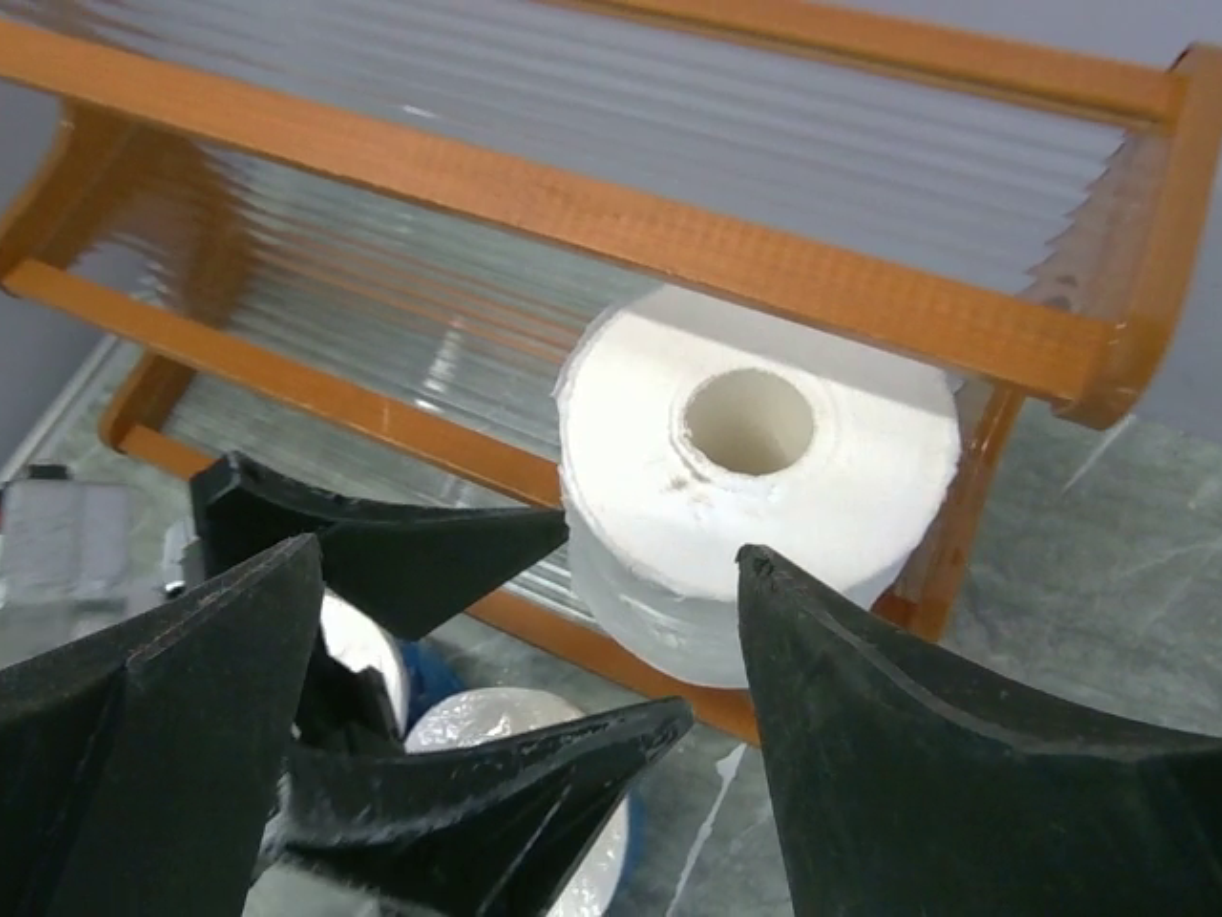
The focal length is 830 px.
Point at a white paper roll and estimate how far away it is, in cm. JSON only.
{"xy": [762, 434], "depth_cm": 25.0}
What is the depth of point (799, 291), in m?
0.212
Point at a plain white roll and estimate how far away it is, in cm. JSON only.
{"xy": [487, 715], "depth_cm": 36.9}
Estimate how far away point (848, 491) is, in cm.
22.2
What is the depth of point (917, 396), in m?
0.233
